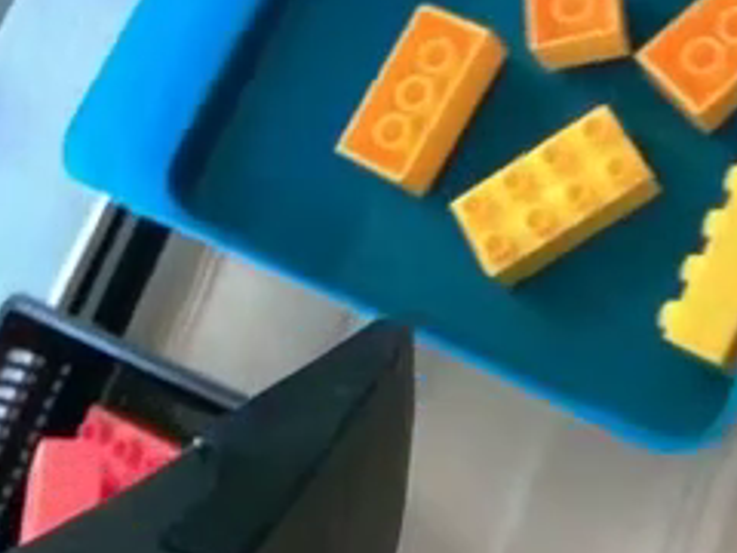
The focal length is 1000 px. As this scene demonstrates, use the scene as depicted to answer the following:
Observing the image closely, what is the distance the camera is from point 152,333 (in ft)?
1.374

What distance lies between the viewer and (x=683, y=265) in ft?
0.968

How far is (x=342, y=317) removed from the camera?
15.01 inches

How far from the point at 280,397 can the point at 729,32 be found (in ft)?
0.905

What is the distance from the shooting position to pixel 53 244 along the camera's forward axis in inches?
62.72

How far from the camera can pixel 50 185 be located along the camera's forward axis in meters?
1.638

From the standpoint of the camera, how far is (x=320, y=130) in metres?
0.404

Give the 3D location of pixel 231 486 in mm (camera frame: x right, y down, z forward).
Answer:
(-9, 14, 72)

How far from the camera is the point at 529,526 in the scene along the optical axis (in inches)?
12.93

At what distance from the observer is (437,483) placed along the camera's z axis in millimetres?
347

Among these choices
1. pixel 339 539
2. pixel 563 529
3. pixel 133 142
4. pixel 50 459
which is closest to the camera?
pixel 339 539

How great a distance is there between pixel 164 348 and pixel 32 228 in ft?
4.231

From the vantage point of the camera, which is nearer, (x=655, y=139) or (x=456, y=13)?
(x=655, y=139)

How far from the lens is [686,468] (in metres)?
0.308

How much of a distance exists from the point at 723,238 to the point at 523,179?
0.072 metres

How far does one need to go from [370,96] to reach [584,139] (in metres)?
0.085

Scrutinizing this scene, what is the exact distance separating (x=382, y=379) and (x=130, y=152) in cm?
32.3

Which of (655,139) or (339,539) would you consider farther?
(655,139)

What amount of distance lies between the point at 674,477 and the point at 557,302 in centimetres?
7.0

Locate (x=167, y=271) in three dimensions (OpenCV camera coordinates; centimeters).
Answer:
(-8.0, -0.3, 42.4)

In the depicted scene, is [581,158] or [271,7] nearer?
[581,158]

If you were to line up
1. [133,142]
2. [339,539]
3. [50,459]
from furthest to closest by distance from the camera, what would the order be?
[133,142], [50,459], [339,539]

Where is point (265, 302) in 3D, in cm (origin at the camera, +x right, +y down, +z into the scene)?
(-3.8, 0.9, 39.8)
